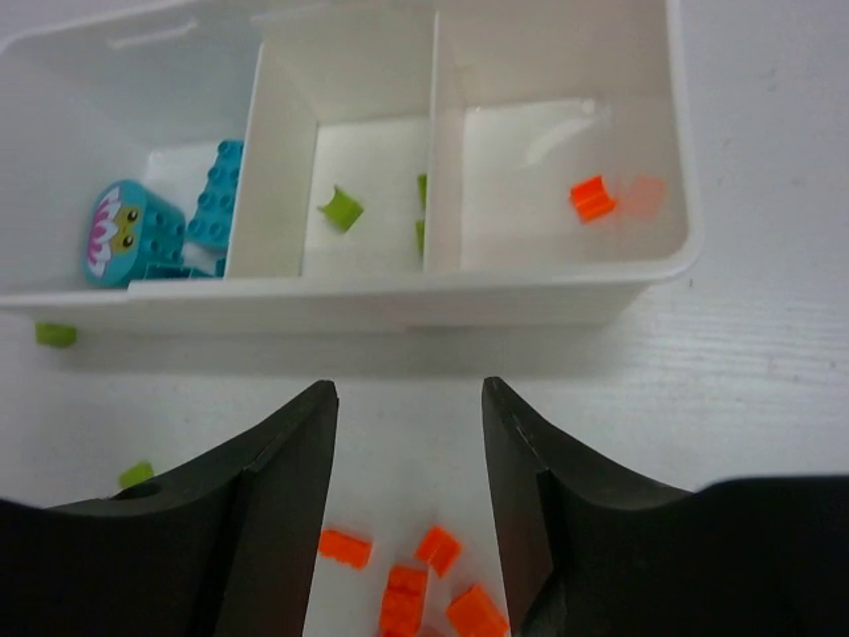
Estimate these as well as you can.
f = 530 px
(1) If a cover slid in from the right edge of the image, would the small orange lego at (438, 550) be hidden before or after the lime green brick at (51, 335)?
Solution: before
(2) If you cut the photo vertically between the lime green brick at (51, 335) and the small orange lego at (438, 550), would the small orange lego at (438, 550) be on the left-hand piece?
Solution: no
